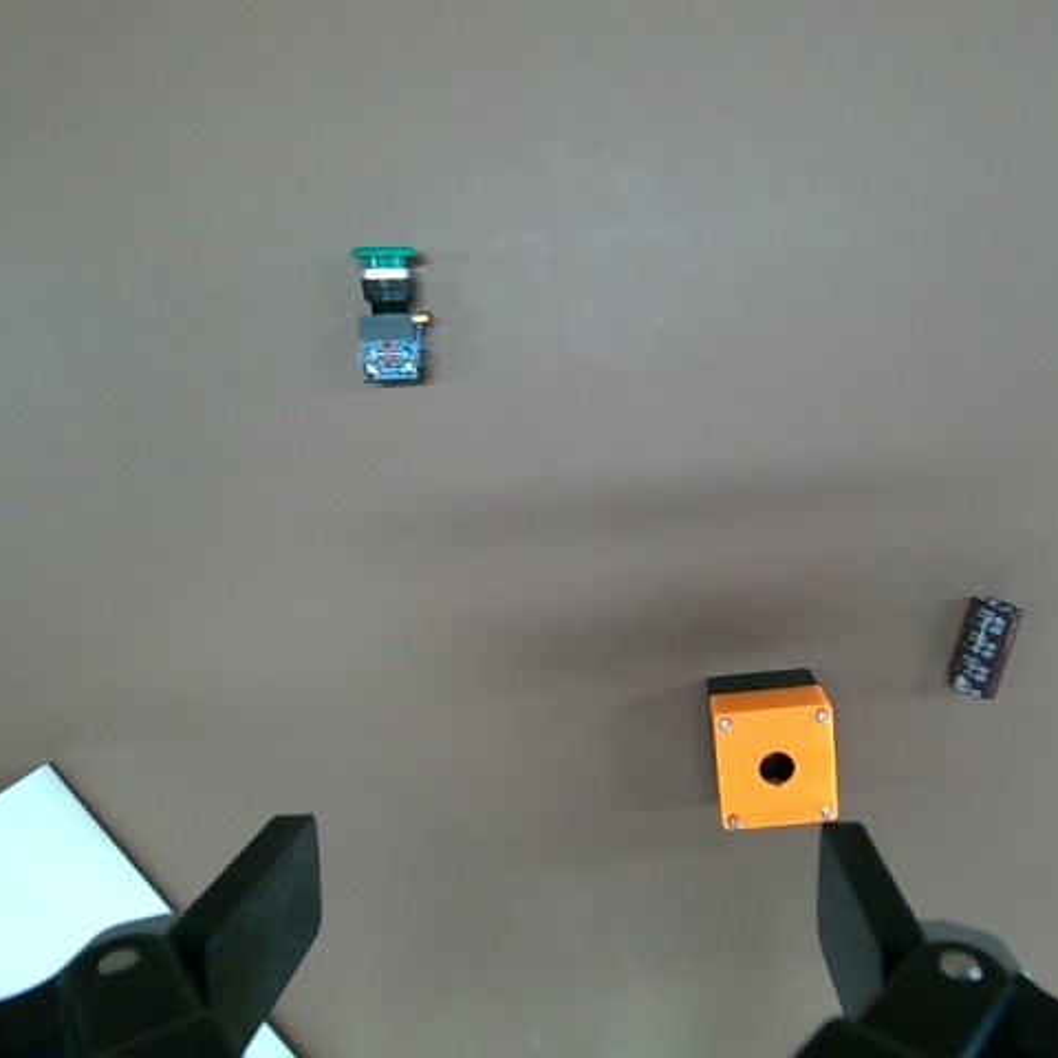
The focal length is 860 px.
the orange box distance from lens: 51.8 cm
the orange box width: 7.3 cm
